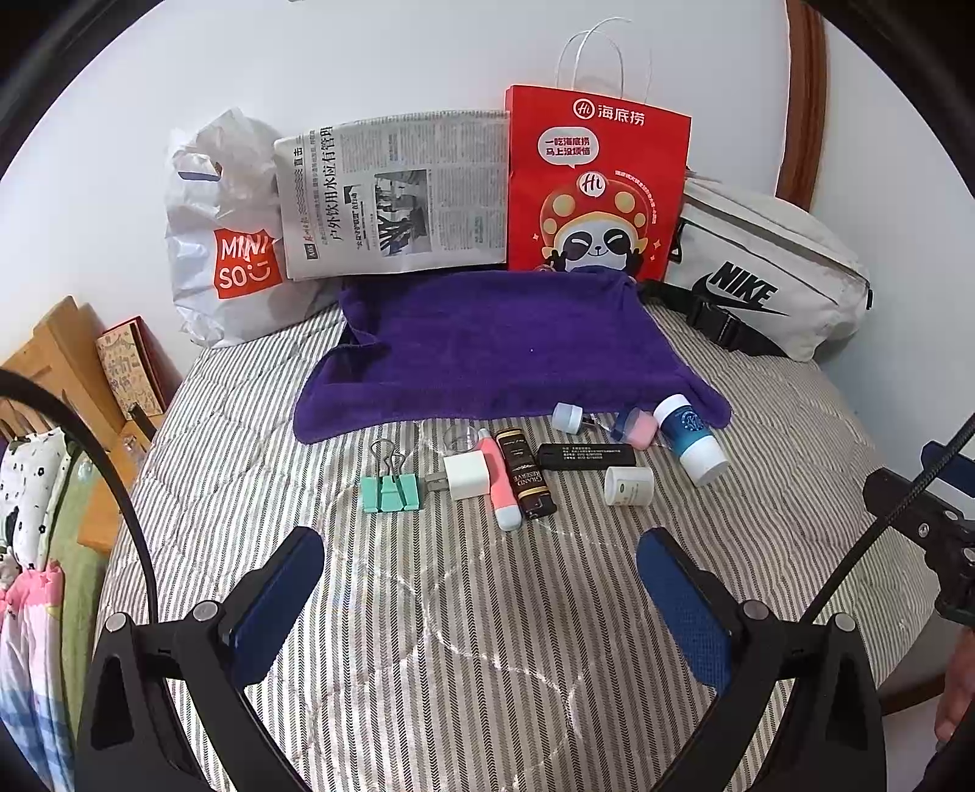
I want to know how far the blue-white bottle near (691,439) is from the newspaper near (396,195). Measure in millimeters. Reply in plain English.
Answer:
The straight-line distance between the blue-white bottle near (691,439) and the newspaper near (396,195) is 395 mm.
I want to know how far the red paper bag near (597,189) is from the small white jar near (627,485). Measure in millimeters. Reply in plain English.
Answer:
The straight-line distance between the red paper bag near (597,189) and the small white jar near (627,485) is 352 mm.
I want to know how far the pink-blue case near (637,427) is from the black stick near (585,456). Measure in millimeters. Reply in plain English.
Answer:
The straight-line distance between the pink-blue case near (637,427) and the black stick near (585,456) is 54 mm.
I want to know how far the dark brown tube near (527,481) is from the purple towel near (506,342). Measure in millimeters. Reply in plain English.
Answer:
The straight-line distance between the dark brown tube near (527,481) and the purple towel near (506,342) is 178 mm.
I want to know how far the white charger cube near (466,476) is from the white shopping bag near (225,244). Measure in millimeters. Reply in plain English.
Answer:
The straight-line distance between the white charger cube near (466,476) and the white shopping bag near (225,244) is 375 mm.
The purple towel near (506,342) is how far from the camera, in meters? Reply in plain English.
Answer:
From the lens, the purple towel near (506,342) is about 0.390 m away.
